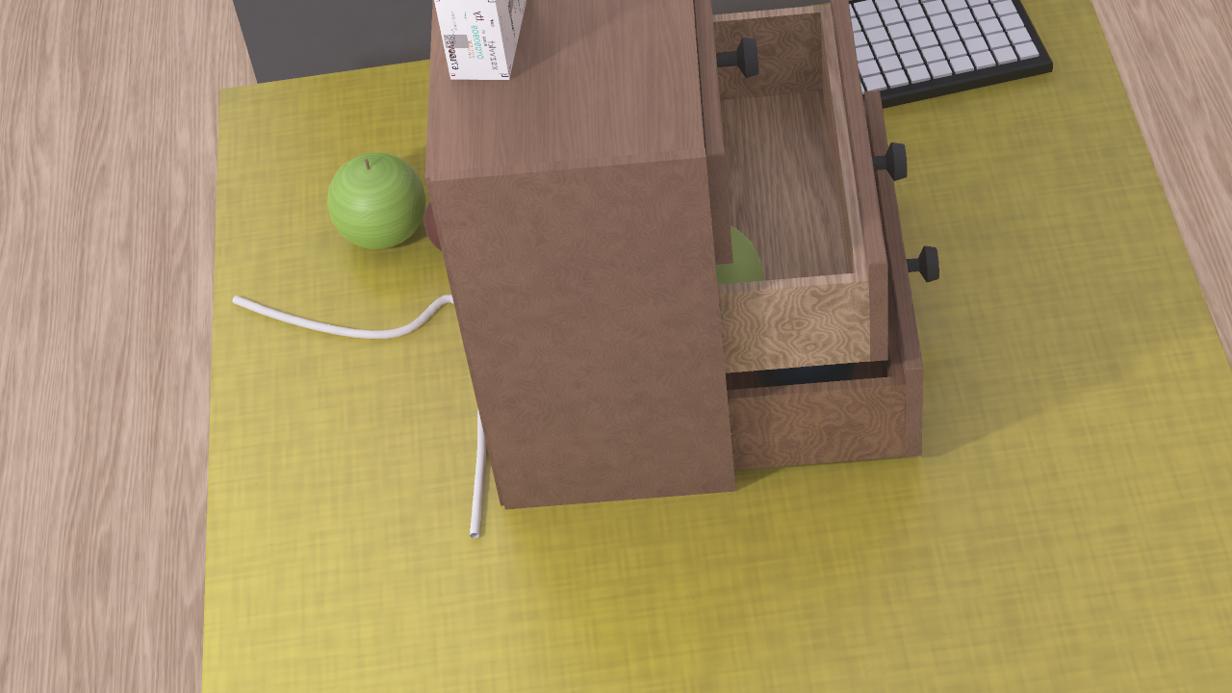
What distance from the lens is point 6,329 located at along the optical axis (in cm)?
277.5

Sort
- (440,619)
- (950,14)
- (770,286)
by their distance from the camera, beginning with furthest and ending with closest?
(950,14) → (440,619) → (770,286)

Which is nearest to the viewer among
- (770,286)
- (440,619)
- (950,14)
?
(770,286)

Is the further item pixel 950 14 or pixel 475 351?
pixel 950 14

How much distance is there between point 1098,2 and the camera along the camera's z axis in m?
2.981

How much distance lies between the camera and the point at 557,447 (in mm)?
1523

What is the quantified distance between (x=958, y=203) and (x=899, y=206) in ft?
0.154

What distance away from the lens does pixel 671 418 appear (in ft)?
4.926

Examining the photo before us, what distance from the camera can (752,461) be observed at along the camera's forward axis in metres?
1.564

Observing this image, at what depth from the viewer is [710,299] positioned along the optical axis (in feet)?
4.621

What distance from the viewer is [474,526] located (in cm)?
156.2

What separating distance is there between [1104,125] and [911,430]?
1.278ft

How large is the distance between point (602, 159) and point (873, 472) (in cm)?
37.9

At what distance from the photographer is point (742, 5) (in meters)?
2.185

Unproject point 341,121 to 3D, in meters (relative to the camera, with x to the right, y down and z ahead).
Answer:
(-0.239, -0.195, 1.867)

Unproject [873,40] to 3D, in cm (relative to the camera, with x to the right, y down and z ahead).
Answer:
(22.1, -26.2, 184.4)

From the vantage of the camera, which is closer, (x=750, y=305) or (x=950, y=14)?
(x=750, y=305)

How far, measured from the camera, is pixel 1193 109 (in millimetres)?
2828

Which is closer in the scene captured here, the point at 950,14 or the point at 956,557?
the point at 956,557

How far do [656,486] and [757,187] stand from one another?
0.235 meters

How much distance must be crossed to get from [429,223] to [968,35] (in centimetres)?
49.6

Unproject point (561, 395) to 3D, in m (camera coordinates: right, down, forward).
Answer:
(-0.037, 0.033, 1.479)

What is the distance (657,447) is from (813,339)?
0.144 meters
